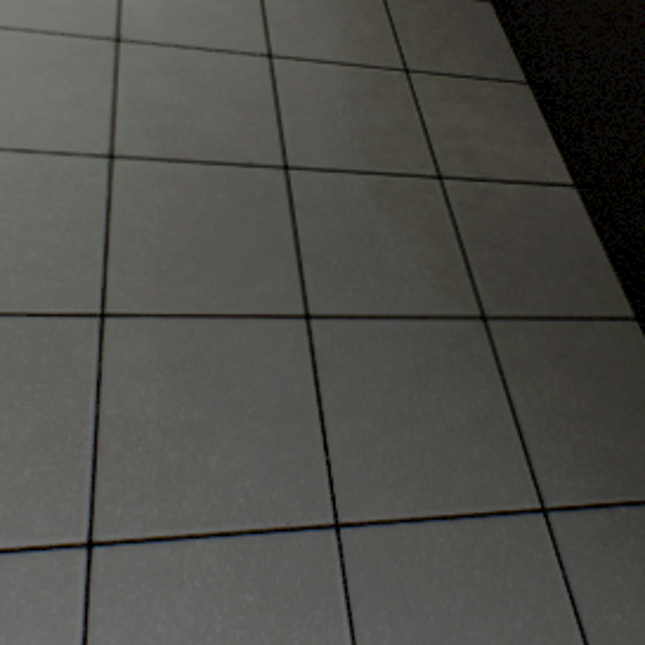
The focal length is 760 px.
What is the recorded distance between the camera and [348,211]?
7.14 feet

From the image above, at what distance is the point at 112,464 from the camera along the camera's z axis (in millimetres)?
1670

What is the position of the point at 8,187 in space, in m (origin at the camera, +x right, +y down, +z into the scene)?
(-0.81, -0.36, 1.92)

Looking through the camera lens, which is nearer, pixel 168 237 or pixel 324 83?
pixel 168 237

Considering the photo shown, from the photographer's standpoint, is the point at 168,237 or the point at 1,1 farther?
the point at 1,1

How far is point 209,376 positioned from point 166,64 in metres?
1.07

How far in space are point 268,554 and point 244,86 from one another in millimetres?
1384

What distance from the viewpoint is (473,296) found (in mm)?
2140

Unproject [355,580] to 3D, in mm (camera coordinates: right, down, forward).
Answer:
(67, 498, 1692)

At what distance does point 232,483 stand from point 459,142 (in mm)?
1347

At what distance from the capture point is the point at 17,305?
1.78m

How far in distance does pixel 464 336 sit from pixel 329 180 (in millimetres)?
596

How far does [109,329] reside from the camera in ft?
5.94

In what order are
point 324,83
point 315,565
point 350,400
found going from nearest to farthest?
point 315,565 → point 350,400 → point 324,83

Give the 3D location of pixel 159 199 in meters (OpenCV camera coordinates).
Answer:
(-0.44, -0.34, 2.03)

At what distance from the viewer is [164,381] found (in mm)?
1785

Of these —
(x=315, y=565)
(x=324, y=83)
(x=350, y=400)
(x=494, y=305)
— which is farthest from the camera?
(x=324, y=83)

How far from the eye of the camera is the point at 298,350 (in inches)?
75.3

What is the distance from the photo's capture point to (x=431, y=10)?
281 centimetres

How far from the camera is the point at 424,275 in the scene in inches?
83.9

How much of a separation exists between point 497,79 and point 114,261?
1.60 m

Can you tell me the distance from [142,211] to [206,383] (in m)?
0.51
